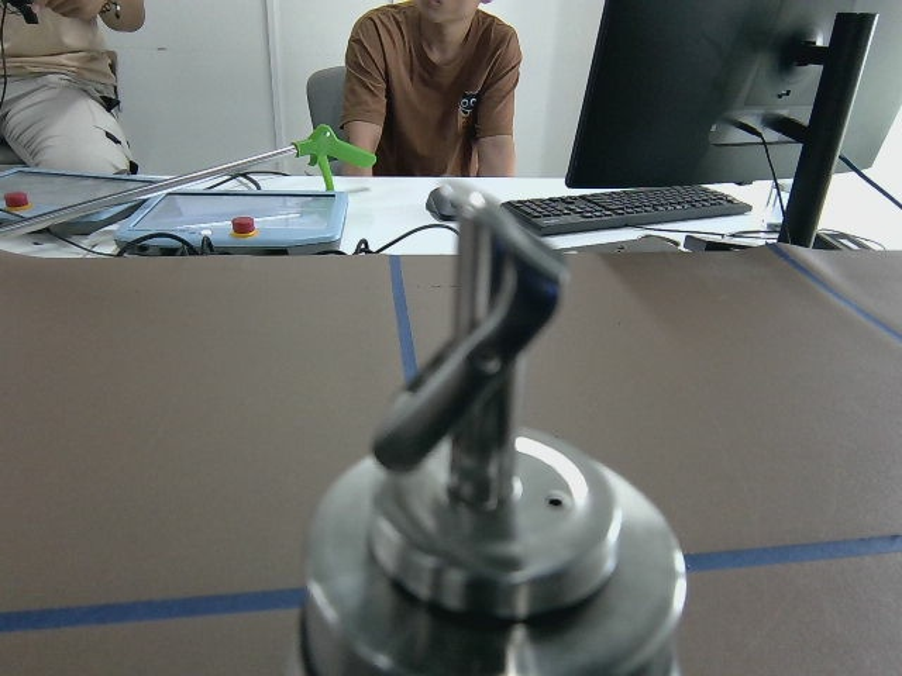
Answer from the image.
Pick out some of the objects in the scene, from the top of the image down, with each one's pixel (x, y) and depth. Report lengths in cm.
gray office chair: [324, 86], 176.0 cm
black computer monitor: [675, 90], 72.4 cm
green reacher grabber: [323, 144], 109.8 cm
gray office chair: [9, 158], 141.8 cm
black computer mouse: [439, 204], 108.7 cm
black keyboard: [632, 207], 111.7 cm

